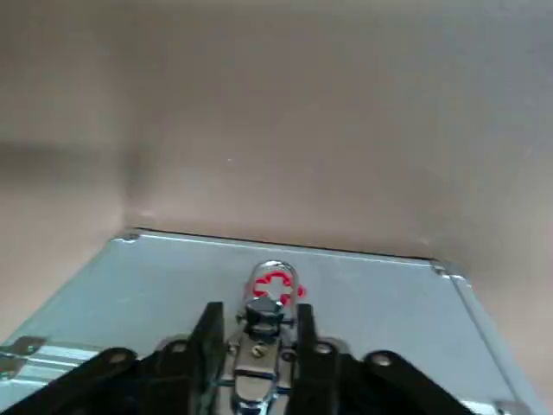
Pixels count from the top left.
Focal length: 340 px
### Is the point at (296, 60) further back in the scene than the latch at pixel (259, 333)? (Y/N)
Y.

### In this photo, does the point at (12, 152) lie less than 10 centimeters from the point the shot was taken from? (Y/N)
N.

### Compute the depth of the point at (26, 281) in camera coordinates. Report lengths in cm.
29.4 centimeters.

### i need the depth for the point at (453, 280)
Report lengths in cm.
21.5 centimeters.

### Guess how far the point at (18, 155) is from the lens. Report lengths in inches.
9.4 inches.

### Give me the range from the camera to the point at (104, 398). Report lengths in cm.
9.5 centimeters.

